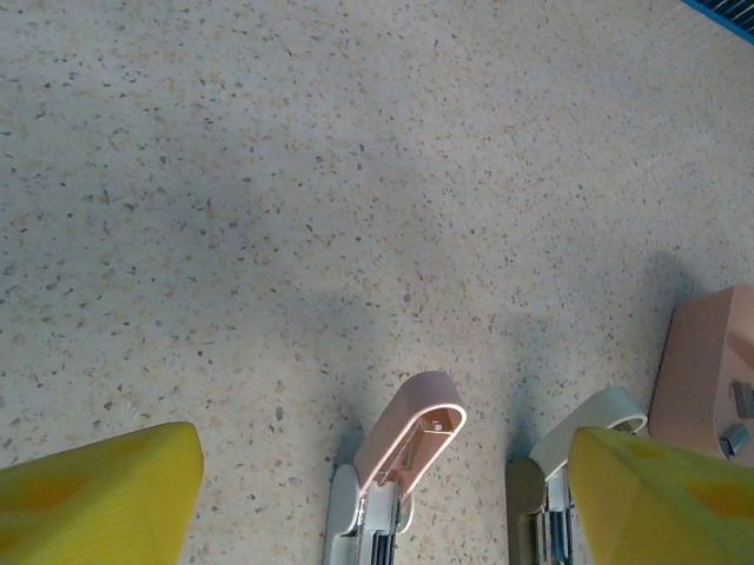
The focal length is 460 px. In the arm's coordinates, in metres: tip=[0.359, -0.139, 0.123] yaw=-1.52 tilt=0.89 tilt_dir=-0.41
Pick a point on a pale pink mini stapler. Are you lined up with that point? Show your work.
Pale pink mini stapler: pixel (422, 418)
Where the gripper would land if it went straight down: (254, 435)
Error right in the image ≈ 0.043 m
Error up in the image ≈ 0.007 m
Image right, in the arm's axes = (cos(yaw), sin(yaw)) = (cos(-1.52), sin(-1.52)) = (0.051, -0.999)
Image up, in the arm's axes = (-sin(yaw), cos(yaw)) = (0.999, 0.051)
Move = error right × image right + error up × image up = 0.043 × (0.051, -0.999) + 0.007 × (0.999, 0.051) = (0.009, -0.043) m
Target = tip + move = (0.359, -0.139) + (0.009, -0.043) = (0.368, -0.182) m
Length of the move = √(0.009² + (-0.043)²) = 0.044 m
Lined up (within 0.02 m)? 0.044 ≥ 0.02, so no
